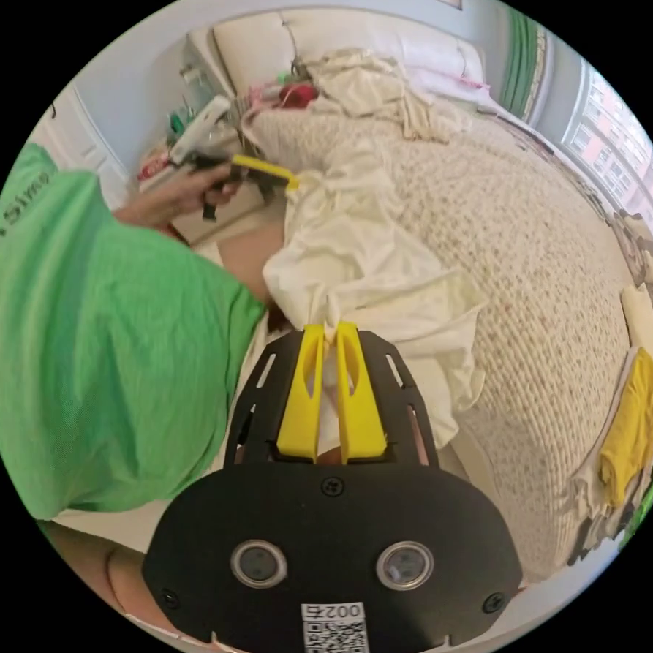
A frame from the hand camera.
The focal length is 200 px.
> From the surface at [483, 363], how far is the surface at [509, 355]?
0.041 metres
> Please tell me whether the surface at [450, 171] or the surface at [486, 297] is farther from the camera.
the surface at [450, 171]
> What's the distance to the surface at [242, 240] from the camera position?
0.343 metres
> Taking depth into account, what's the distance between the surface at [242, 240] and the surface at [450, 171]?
0.447 metres
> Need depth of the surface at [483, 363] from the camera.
0.246 metres
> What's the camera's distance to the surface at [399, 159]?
0.334 metres
